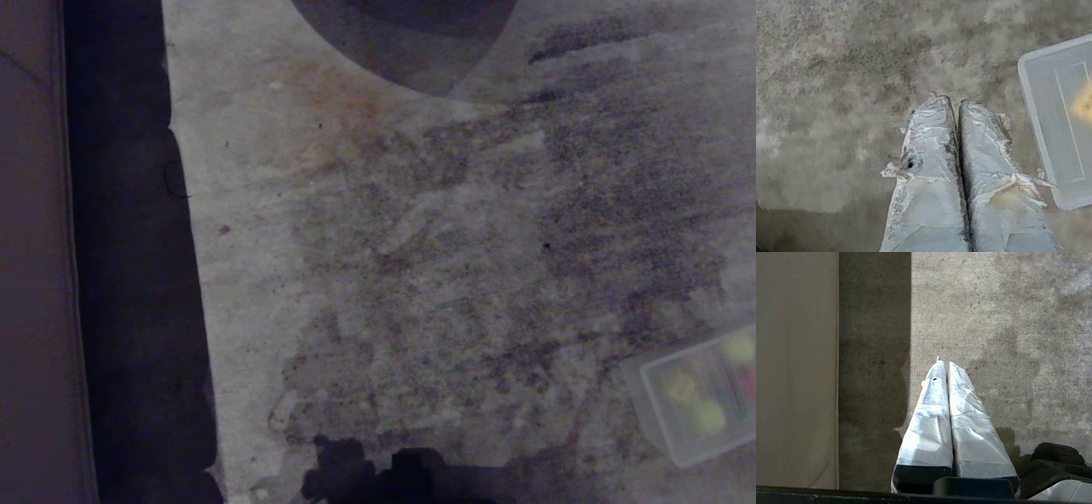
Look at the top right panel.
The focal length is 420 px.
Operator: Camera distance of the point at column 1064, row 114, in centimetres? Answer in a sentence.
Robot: Seen from the camera, the point at column 1064, row 114 lies at a depth of 50 cm.
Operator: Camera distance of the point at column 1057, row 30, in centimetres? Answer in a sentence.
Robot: Seen from the camera, the point at column 1057, row 30 lies at a depth of 55 cm.
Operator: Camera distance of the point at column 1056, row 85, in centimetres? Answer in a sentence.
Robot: Seen from the camera, the point at column 1056, row 85 lies at a depth of 49 cm.
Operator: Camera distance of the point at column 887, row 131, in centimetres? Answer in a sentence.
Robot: Seen from the camera, the point at column 887, row 131 lies at a depth of 57 cm.
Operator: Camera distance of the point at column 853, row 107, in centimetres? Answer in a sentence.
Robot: Seen from the camera, the point at column 853, row 107 lies at a depth of 57 cm.
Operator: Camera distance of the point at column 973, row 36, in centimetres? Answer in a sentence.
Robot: Seen from the camera, the point at column 973, row 36 lies at a depth of 55 cm.
